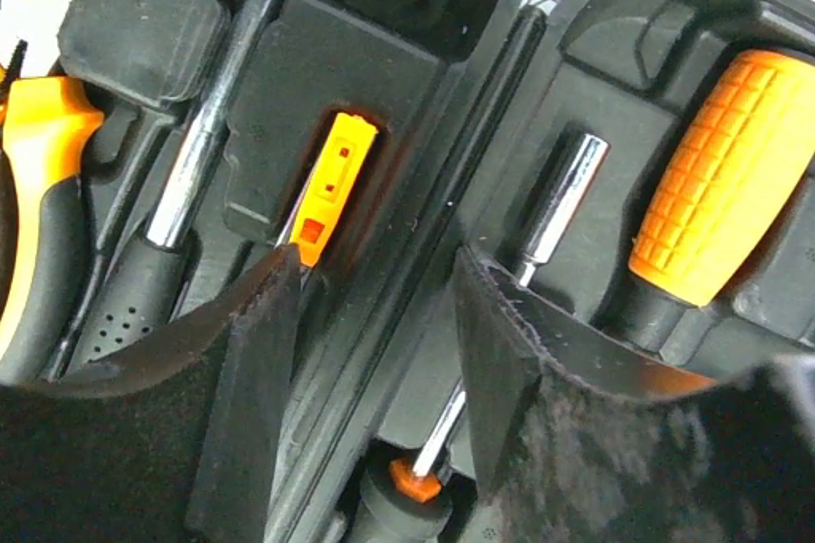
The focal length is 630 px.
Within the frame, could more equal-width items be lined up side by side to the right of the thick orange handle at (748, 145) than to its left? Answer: no
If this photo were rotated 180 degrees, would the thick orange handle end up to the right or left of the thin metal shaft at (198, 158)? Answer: left
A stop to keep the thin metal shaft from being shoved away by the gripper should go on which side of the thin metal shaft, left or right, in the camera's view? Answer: left
